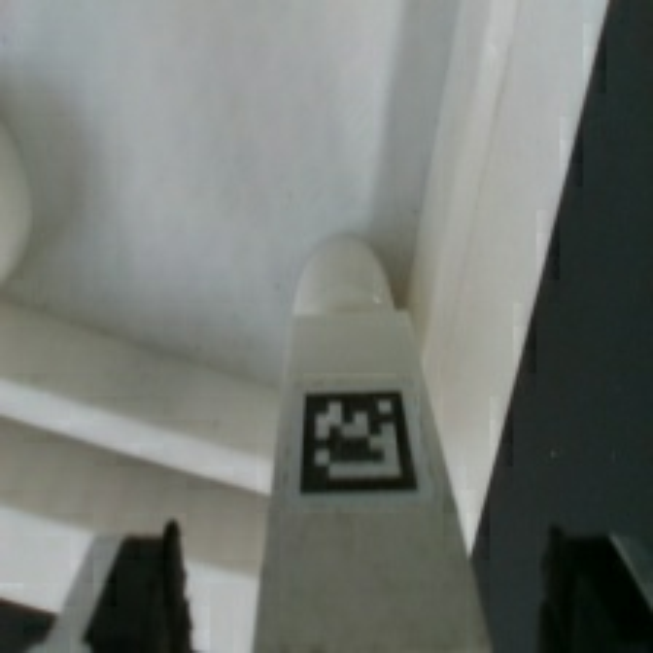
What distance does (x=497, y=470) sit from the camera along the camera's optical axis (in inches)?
6.98

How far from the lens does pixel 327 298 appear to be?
131 millimetres

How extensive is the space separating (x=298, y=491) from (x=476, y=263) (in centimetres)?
6.9

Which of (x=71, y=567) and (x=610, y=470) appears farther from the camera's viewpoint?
(x=610, y=470)

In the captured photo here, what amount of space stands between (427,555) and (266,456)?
7.6 centimetres

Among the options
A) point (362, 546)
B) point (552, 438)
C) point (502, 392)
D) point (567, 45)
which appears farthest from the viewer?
point (552, 438)

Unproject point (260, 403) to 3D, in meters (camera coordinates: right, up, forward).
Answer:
(-0.024, -0.016, 0.155)

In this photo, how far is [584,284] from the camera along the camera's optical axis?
0.16 m

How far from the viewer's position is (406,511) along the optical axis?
0.259ft

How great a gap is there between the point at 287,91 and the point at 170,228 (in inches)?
1.79

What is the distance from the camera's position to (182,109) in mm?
141

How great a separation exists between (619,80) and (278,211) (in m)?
0.11

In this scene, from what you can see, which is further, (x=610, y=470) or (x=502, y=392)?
(x=610, y=470)

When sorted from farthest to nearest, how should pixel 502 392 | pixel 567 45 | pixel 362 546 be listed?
1. pixel 502 392
2. pixel 567 45
3. pixel 362 546

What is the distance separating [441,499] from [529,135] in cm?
6.7

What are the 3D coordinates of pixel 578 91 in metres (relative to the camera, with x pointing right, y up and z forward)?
(0.063, 0.033, 0.117)

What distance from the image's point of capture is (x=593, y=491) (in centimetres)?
18.1

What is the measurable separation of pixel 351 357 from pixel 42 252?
0.11 metres

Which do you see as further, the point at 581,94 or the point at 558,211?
the point at 558,211

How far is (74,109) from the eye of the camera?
0.14 metres

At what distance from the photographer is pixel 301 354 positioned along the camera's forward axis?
0.362 ft

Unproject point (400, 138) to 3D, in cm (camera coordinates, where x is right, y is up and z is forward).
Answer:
(2.2, 3.3, 14.6)

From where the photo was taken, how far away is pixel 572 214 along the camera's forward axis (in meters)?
0.15
